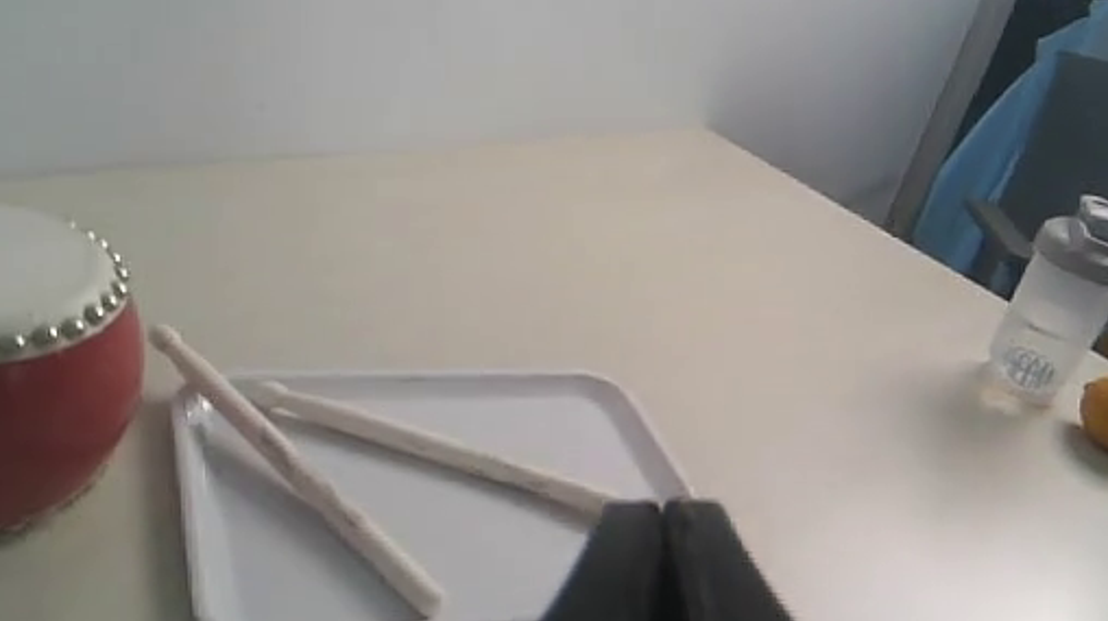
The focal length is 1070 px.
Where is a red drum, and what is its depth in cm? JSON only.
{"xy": [51, 358], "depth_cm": 41.8}
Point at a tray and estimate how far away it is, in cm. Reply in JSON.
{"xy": [278, 591], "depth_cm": 46.5}
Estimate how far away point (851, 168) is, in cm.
152.2
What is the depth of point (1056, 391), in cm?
83.6
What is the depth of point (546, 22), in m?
0.966
